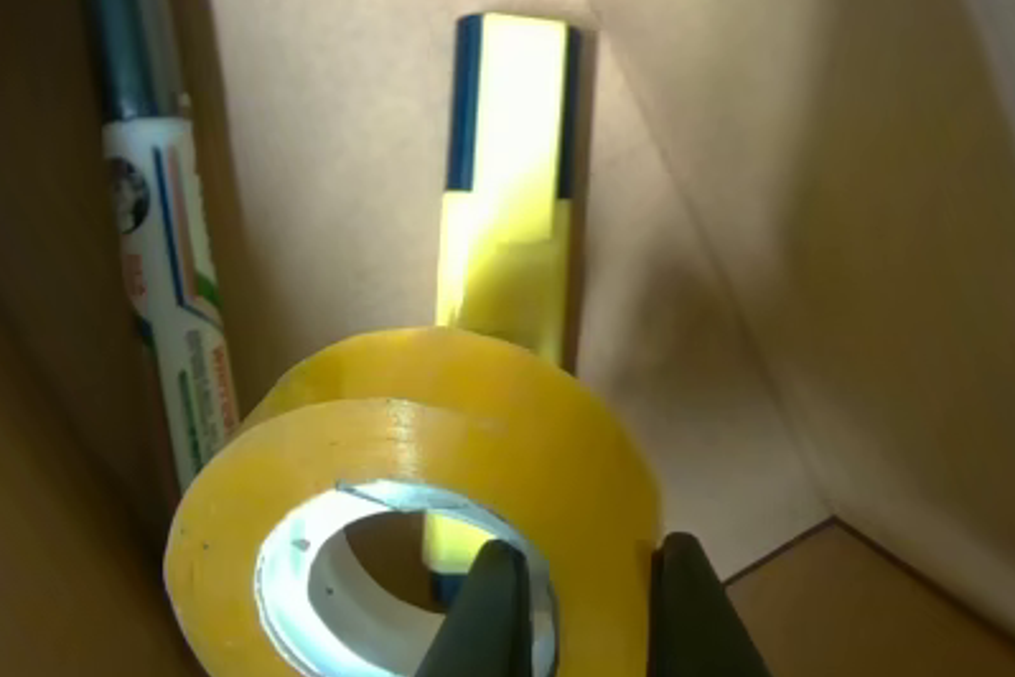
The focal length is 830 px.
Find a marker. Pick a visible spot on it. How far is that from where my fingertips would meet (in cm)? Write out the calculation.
Where the fingertips would meet: pixel (580, 605), depth ~ 9.5 cm
Marker: pixel (169, 271), depth ~ 14.7 cm
Forward = object depth - fingertip depth = 14.7 - 9.5 = 5.2 cm
Right of the fingertips ~ -7.4 cm
Down from the fingertips ~ -4.0 cm
Straight-line distance = sqrt(forward**2 + right**2 + down**2) = sqrt(5.2**2 + (-7.4)**2 + (-4.0)**2) = 9.9 cm
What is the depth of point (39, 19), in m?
0.15
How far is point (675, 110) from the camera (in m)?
0.16
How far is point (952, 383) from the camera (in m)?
0.12
